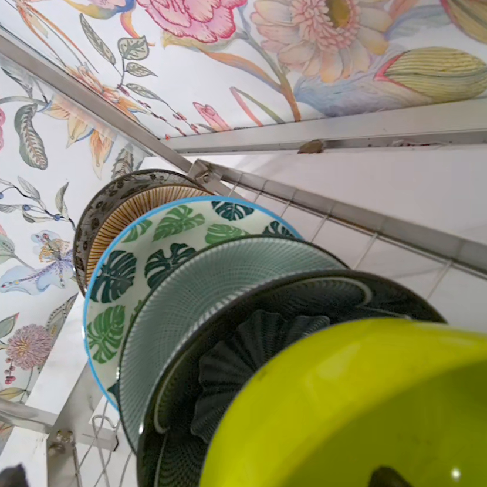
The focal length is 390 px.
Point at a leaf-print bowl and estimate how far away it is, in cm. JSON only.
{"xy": [181, 228], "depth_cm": 20.2}
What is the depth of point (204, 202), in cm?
20.3
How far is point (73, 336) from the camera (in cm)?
66.7
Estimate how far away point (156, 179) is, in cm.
26.1
